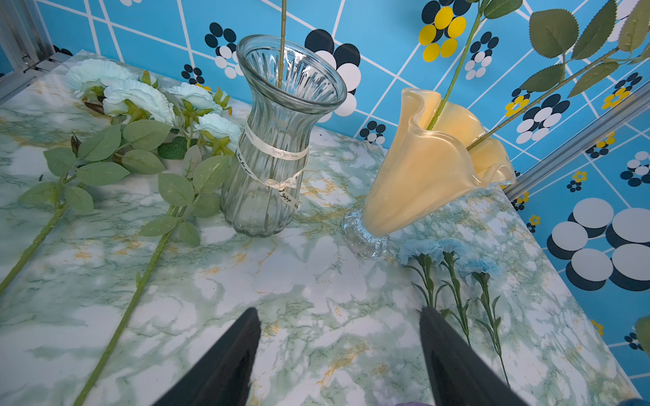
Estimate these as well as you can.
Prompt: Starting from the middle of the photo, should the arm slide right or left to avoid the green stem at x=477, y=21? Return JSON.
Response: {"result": "left"}

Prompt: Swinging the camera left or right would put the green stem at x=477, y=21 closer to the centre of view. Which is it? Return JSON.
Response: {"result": "right"}

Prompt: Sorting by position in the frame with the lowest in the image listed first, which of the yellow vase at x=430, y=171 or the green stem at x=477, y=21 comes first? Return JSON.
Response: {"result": "the yellow vase"}

